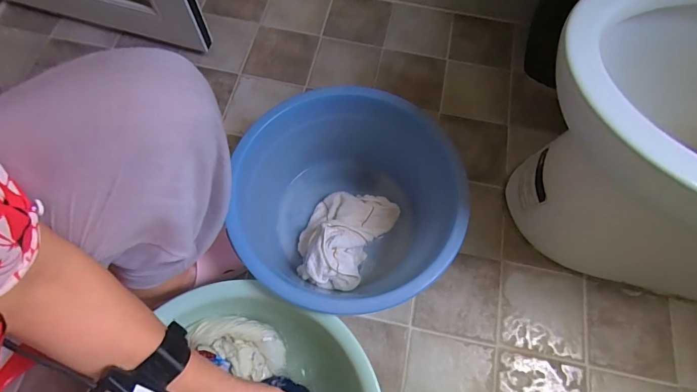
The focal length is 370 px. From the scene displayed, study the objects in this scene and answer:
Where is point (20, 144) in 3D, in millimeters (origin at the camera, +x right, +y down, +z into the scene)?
(-245, -38, 280)

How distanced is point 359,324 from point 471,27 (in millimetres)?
785

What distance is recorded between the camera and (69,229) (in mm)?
312

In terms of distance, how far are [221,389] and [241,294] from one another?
154 mm

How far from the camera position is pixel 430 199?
2.129 feet

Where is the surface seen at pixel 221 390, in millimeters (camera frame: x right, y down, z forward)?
(-138, 212, 409)

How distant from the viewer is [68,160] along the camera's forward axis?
11.09 inches

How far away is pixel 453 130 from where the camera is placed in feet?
2.638

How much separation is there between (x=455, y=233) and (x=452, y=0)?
27.50 inches

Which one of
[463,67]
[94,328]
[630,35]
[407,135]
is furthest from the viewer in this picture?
[463,67]

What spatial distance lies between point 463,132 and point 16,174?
0.729m

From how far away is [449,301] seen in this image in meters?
0.674

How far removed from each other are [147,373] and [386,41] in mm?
840

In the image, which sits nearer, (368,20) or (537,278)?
(537,278)

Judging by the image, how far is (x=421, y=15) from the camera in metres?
0.970

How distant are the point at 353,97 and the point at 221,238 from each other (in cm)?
32.3

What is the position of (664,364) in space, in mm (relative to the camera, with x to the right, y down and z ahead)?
(538, 287, 637)

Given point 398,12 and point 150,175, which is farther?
point 398,12

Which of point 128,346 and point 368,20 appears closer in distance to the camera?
point 128,346

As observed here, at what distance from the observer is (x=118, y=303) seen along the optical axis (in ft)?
1.114

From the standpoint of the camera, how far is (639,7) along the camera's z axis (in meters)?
0.452

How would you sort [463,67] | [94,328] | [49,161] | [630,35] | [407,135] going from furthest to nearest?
[463,67]
[407,135]
[630,35]
[94,328]
[49,161]

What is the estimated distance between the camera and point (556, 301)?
673 mm
